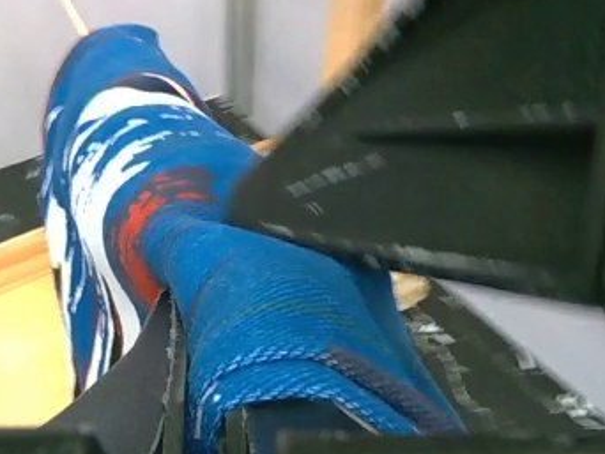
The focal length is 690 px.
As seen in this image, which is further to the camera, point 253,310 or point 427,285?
point 427,285

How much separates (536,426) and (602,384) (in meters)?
0.07

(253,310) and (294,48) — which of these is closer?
(253,310)

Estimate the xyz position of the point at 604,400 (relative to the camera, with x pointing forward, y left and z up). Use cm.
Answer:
(58.9, -24.3, -14.1)

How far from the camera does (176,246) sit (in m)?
0.13

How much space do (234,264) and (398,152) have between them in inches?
1.33

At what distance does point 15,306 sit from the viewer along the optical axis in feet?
2.01

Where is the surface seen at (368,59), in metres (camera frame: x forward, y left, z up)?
(0.125, -0.012, 0.030)

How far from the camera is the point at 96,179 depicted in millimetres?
181

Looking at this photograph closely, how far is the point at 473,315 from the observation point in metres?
0.65

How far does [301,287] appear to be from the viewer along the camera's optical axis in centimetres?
11.3

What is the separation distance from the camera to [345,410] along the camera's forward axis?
87mm

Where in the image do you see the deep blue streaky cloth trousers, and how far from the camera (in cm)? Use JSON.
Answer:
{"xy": [122, 149], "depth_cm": 18.2}

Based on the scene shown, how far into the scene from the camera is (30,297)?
622 millimetres

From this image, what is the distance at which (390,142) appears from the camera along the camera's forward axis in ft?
0.40

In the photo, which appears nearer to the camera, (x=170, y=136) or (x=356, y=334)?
(x=356, y=334)

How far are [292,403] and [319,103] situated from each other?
0.06 meters

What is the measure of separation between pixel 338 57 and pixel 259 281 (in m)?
0.49
